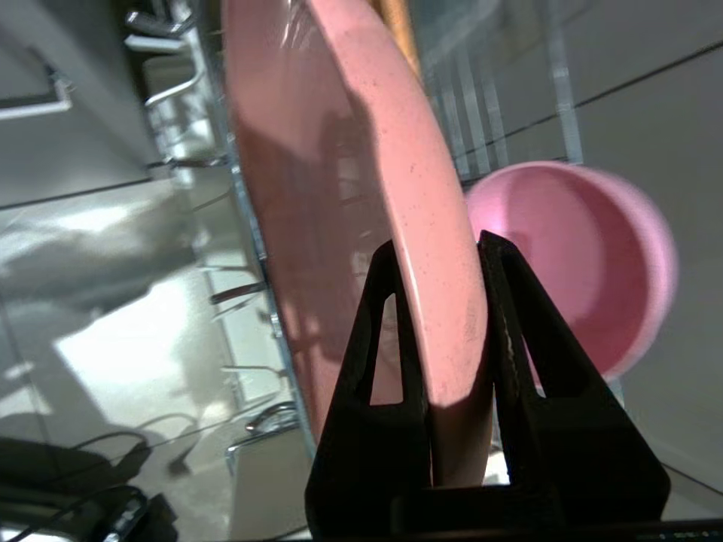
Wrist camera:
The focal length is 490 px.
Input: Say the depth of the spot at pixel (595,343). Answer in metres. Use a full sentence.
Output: The spot at pixel (595,343) is at a depth of 0.271 metres.
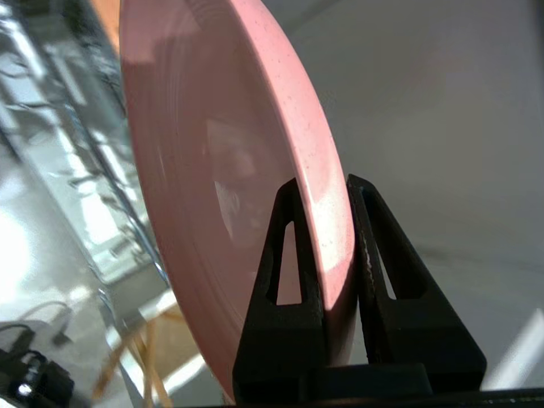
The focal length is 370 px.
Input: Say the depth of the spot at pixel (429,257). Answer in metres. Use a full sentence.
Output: The spot at pixel (429,257) is at a depth of 0.468 metres.
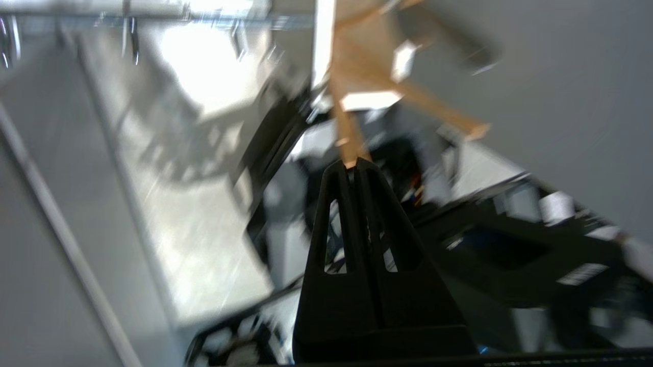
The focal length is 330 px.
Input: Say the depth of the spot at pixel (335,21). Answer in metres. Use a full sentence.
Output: The spot at pixel (335,21) is at a depth of 0.264 metres.
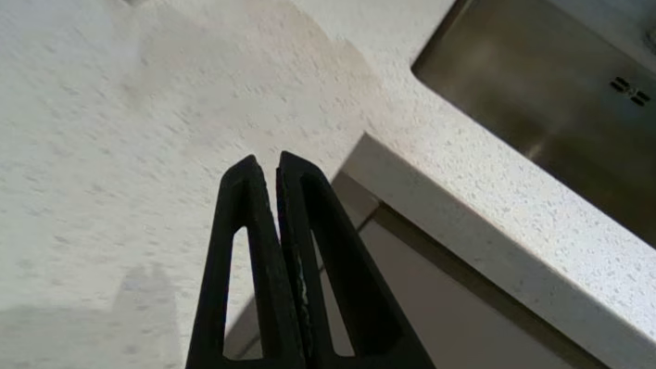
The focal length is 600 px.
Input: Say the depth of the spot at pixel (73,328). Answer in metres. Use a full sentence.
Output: The spot at pixel (73,328) is at a depth of 0.250 metres.
